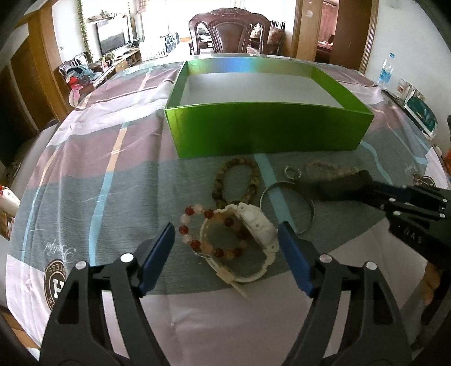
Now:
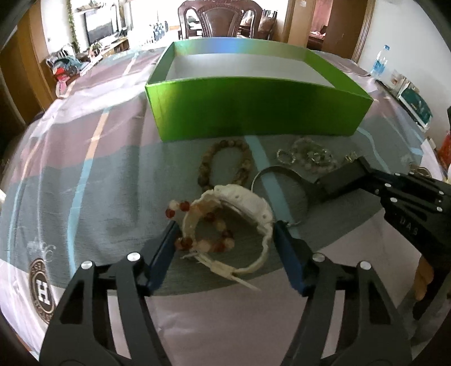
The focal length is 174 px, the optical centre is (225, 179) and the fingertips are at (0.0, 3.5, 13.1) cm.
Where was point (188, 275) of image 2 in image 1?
[201, 276]
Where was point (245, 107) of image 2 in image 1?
[256, 129]
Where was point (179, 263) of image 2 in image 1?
[194, 265]
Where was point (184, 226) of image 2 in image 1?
[200, 233]
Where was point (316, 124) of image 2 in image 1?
[321, 141]
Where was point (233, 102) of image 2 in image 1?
[245, 124]
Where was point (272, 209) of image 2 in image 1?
[277, 221]
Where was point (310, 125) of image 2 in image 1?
[316, 143]
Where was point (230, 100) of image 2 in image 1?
[243, 122]
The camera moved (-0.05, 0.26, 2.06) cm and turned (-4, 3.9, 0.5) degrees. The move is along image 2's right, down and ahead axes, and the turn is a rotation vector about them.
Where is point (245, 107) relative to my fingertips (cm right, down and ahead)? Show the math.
Same point in image 1: (256, 129)
Lens distortion: small
Corrected for the turn = (256, 129) rotated by (4, -3.9, -0.5) degrees = (244, 116)
Shift in y = 116 − 107 = 9 px, too small to triangulate
Estimated depth ≈ 16.0 cm
Right of the camera ≈ 1.9 cm
Down from the camera ≈ -7.0 cm
Offset = (right, down, depth) − fingertips = (1.9, -7.0, 16.0) − (0.0, 3.5, 13.1) = (1.9, -10.5, 2.9) cm
Is that point where the fingertips would close? no
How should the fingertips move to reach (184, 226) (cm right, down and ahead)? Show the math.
Same point in image 1: (200, 233)
Lens distortion: small
Corrected for the turn = (200, 233) rotated by (4, -3.9, -0.5) degrees = (189, 221)
Shift in x = 189 − 184 = 5 px, too small to triangulate
Estimated depth ≈ 11.6 cm
Right of the camera ≈ -2.9 cm
Down from the camera ≈ 3.3 cm
Offset = (right, down, depth) − fingertips = (-2.9, 3.3, 11.6) − (0.0, 3.5, 13.1) = (-2.9, -0.2, -1.5) cm
Is that point where the fingertips would close? maybe
